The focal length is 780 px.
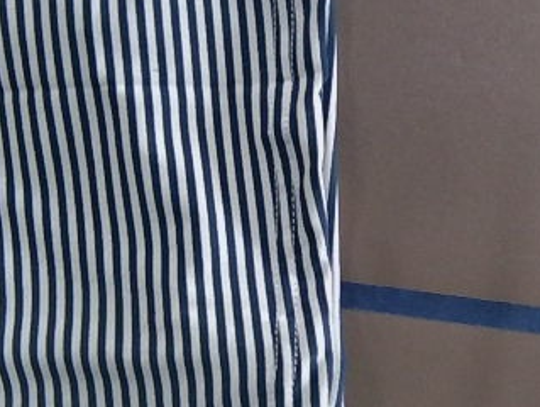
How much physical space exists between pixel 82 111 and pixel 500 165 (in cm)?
15.5

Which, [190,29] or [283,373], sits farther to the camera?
[190,29]

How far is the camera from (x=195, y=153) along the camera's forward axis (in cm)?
29.0

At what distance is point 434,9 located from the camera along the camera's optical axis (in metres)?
0.292

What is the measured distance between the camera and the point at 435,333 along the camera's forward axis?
0.911ft

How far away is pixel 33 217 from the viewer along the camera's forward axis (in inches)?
11.75

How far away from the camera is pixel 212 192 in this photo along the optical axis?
11.32 inches

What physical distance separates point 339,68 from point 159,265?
97 mm

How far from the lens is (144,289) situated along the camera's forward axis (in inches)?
11.37

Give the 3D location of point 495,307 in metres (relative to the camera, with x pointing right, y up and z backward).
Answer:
(0.081, -0.037, -0.277)

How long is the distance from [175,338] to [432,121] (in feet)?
0.401

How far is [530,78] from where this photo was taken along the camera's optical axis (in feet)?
0.940

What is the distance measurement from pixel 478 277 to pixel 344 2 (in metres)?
0.111

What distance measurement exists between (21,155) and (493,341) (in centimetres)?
18.8

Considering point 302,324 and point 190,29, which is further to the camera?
point 190,29

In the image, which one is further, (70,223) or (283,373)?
(70,223)

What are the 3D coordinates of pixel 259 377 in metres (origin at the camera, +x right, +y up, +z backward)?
(-0.004, -0.062, -0.276)

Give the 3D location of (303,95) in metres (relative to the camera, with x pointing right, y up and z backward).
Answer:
(0.012, 0.038, -0.284)

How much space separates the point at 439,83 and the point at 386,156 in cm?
3.3

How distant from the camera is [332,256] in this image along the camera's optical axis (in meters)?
0.278

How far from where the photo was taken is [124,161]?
29.3 cm
